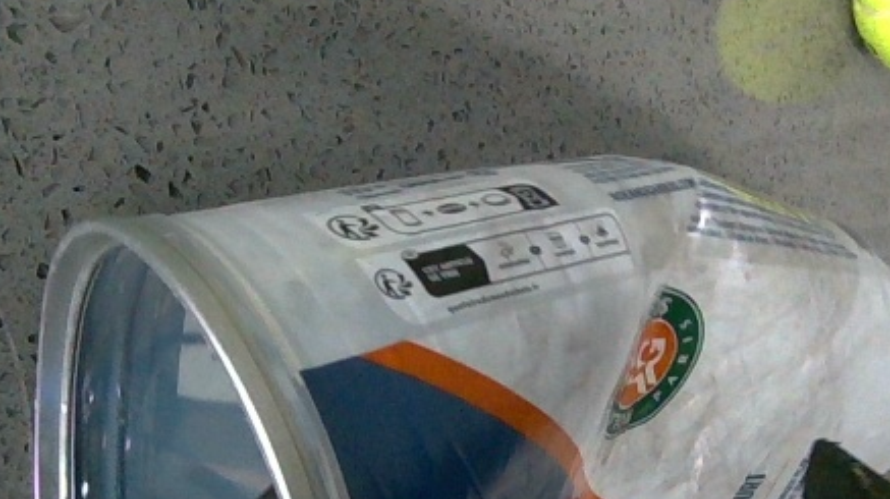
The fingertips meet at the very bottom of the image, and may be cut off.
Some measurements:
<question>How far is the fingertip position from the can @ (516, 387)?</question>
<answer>1.3 centimeters.</answer>
